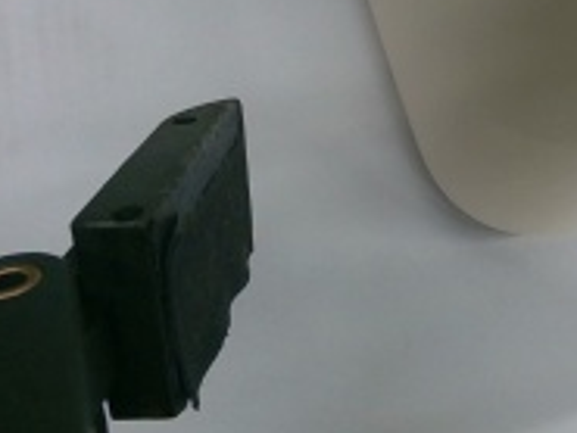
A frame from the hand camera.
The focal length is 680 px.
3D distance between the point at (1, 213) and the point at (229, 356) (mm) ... 73
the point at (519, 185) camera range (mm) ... 165
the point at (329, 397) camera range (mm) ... 182
